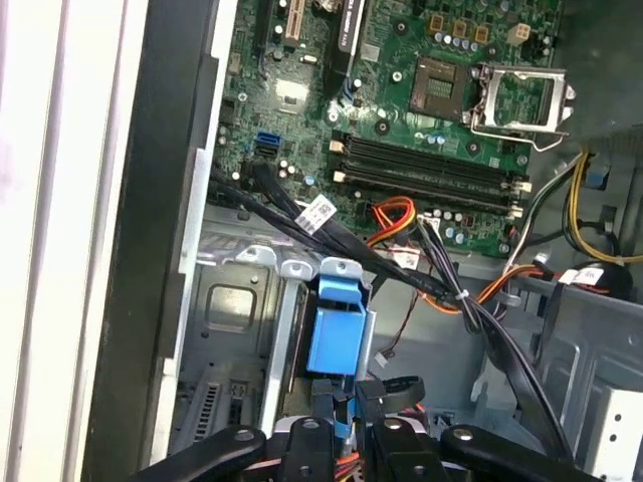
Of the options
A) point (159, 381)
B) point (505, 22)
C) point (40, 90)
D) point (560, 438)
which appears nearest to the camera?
point (159, 381)

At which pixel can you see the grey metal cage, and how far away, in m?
[236,302], 0.308 m

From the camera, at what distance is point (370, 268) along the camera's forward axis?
0.805ft

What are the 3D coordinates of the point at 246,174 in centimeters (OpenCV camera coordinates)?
(-4.7, -4.7, 26.1)

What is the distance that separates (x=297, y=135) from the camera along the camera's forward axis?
29.0 centimetres

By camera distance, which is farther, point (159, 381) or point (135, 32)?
point (135, 32)

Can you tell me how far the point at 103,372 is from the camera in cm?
13.5

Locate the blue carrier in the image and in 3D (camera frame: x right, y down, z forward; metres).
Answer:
(337, 336), at (0.007, 0.037, 0.163)

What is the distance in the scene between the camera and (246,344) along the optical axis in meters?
0.312

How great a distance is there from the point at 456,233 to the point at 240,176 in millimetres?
171

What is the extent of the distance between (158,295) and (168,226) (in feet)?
0.079

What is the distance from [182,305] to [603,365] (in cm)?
23.0

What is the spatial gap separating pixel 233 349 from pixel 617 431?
0.793ft

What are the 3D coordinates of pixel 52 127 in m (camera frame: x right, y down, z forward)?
(-0.192, -0.086, 0.285)

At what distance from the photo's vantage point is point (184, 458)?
0.312 ft

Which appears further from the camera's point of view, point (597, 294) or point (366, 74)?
point (366, 74)

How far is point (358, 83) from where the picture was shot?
0.282 metres

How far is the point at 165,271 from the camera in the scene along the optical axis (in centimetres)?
13.7

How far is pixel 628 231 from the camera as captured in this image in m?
0.339
